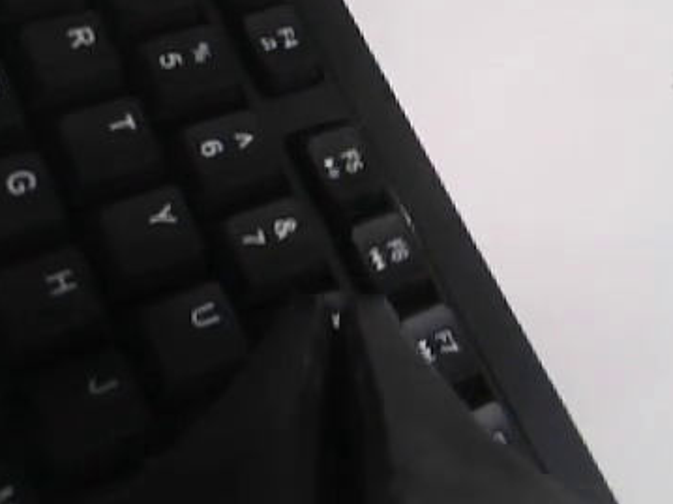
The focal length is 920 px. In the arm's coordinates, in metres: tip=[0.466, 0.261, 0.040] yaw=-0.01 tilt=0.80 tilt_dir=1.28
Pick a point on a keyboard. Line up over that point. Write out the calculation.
Keyboard: at (55, 85)
Where the gripper would land: (271, 436)
Offset right in the image ≈ -0.041 m
Offset up in the image ≈ 0.058 m
Image right, in the arm's axes = (cos(yaw), sin(yaw)) = (cos(-0.01), sin(-0.01)) = (1.000, -0.010)
Image up, in the arm's axes = (-sin(yaw), cos(yaw)) = (0.010, 1.000)
Move = offset right · image right + offset up · image up = -0.041 · (1.000, -0.010) + 0.058 · (0.010, 1.000) = (-0.040, 0.058) m
Target = tip + move = (0.466, 0.261) + (-0.040, 0.058) = (0.426, 0.319) m
Length of the move = √((-0.040)² + 0.058²) = 0.070 m
Lined up before the move (within 0.02 m)? 0.070 ≥ 0.02, so no
